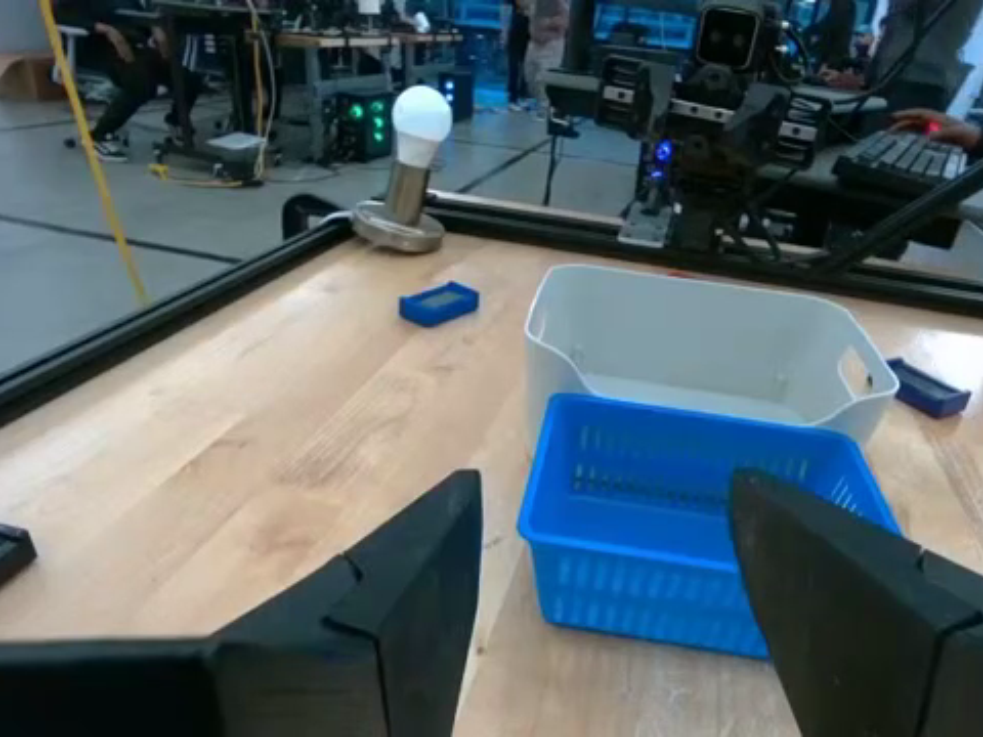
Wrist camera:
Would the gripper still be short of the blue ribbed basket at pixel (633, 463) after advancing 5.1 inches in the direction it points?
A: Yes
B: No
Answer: A
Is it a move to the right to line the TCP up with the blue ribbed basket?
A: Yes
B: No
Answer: A
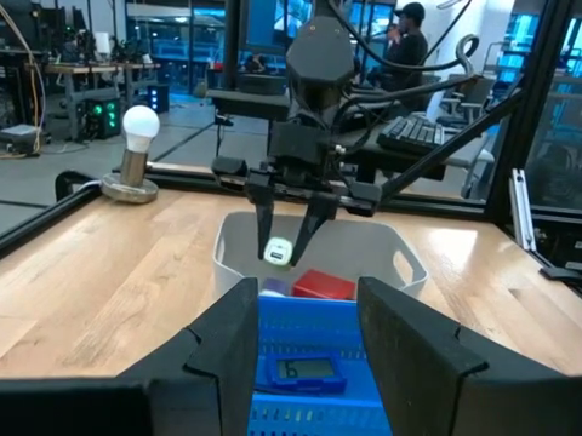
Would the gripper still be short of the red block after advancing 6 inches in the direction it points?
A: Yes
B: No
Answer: A
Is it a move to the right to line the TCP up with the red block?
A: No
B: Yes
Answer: B
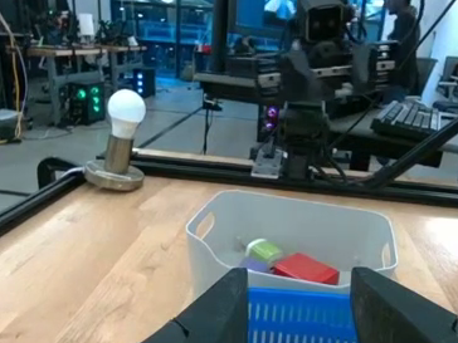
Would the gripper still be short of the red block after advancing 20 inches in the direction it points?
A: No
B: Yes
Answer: A
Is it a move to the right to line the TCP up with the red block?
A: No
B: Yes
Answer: B
